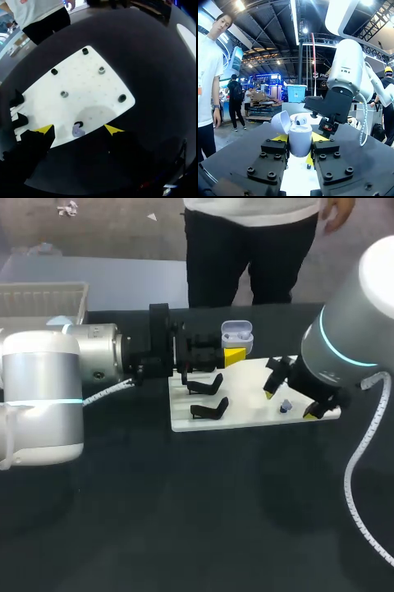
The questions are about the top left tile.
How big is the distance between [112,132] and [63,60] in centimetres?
18.2

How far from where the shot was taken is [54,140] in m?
0.132

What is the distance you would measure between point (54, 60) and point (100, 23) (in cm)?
19.0

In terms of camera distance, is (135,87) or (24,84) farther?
(24,84)

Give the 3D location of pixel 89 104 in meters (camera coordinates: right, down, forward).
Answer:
(-0.013, 0.011, 0.140)

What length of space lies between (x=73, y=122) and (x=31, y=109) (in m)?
0.111

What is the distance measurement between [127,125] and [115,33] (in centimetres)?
21.9

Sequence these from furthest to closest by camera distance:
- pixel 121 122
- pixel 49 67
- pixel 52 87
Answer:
pixel 49 67 > pixel 52 87 > pixel 121 122

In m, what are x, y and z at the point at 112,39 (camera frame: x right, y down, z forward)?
(0.042, -0.140, 0.175)

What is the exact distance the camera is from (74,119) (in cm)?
13.7

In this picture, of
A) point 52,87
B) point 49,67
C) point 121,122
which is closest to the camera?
point 121,122

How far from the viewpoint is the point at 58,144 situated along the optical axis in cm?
13.0

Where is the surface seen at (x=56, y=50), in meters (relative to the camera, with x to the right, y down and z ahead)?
(-0.109, -0.131, 0.192)

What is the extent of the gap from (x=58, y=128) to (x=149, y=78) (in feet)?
0.626

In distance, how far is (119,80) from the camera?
0.476 feet

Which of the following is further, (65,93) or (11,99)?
(11,99)

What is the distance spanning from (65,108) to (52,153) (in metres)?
0.100

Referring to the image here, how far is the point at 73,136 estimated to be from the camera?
0.131 meters

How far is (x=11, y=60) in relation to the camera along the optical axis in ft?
3.211

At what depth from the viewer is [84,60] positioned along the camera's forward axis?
16.3 centimetres

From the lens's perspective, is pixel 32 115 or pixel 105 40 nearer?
pixel 32 115

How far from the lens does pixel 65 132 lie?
13.4cm

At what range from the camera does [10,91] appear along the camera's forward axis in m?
0.187
